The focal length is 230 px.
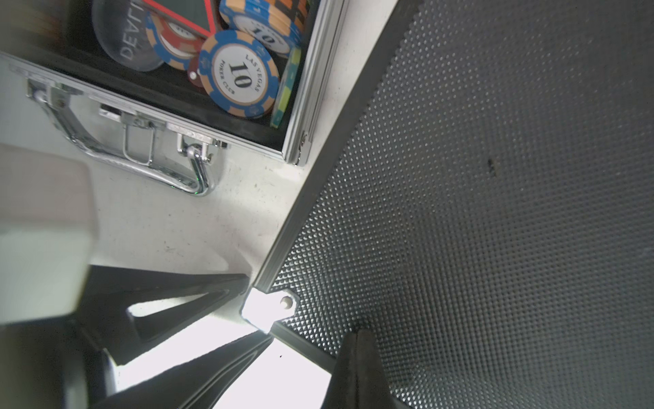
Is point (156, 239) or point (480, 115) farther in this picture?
point (156, 239)

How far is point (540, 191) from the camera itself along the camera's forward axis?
9.4 cm

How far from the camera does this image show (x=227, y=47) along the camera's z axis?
13.0cm

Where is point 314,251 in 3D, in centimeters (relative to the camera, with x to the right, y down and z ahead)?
(-0.7, 1.8, 9.9)

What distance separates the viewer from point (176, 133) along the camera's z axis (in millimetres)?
145

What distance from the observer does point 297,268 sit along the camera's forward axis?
0.100 meters

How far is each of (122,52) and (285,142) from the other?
4.62 inches

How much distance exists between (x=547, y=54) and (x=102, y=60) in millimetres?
233

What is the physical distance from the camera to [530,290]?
10.0 centimetres

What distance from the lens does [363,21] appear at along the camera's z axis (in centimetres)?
12.9

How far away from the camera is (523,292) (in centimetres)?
10.0

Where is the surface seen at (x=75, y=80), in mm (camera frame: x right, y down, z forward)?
(-143, -66, 127)

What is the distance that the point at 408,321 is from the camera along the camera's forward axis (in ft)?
0.333

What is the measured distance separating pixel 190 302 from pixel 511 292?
180 millimetres

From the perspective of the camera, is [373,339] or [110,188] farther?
[110,188]

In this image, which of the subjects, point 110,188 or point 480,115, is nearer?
point 480,115

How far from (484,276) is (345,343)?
66mm

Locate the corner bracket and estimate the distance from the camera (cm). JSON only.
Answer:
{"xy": [266, 309], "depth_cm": 10.0}
